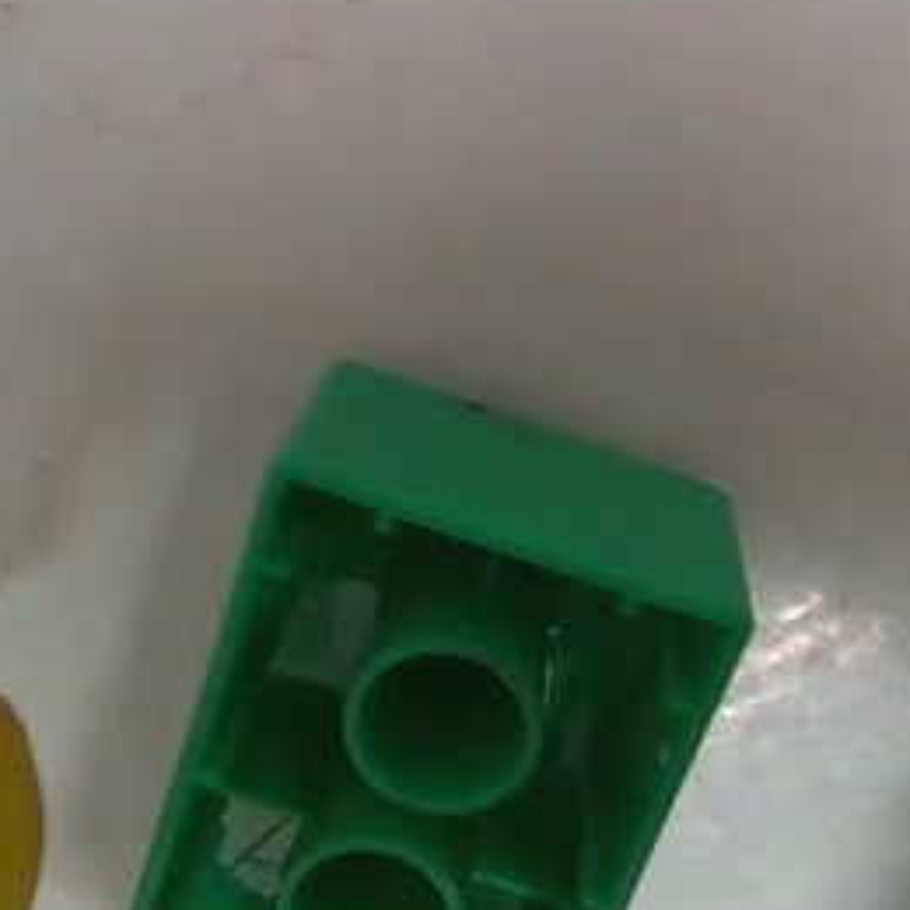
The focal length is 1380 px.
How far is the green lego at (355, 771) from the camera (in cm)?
9.1
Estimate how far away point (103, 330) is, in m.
0.108
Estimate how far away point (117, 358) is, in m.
0.108
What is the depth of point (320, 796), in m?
0.095
